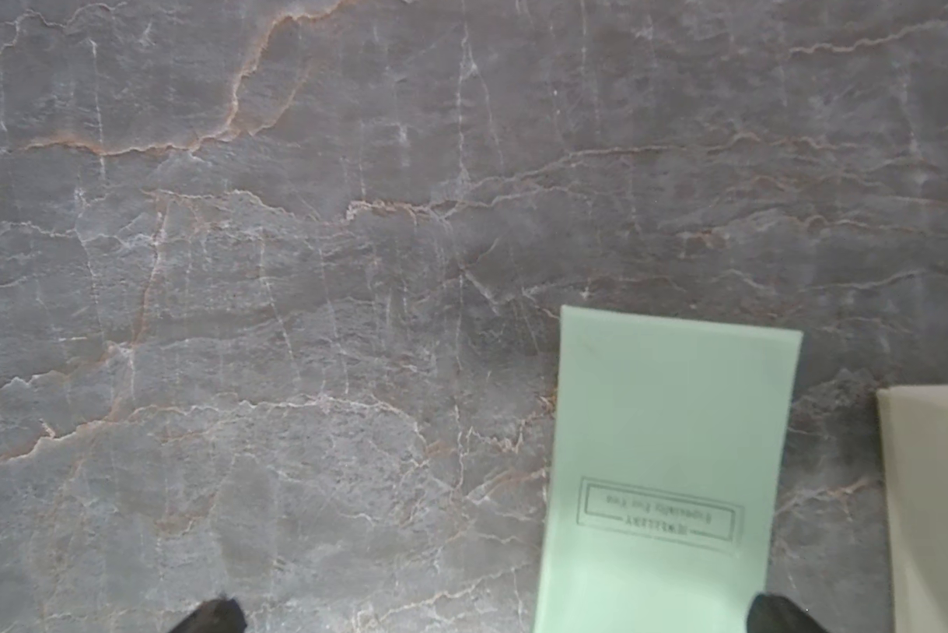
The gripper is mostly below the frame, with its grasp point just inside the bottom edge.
**For alignment with the mint-lidded box at pixel (662,510), what lateral step should the arm take? Use cm. A rough figure will do.**
3cm to the right.

**Looking down the gripper's axis, how far ahead of the tips is the mint-lidded box at pixel (662,510)? Use cm. A rough figure will do.**
2cm.

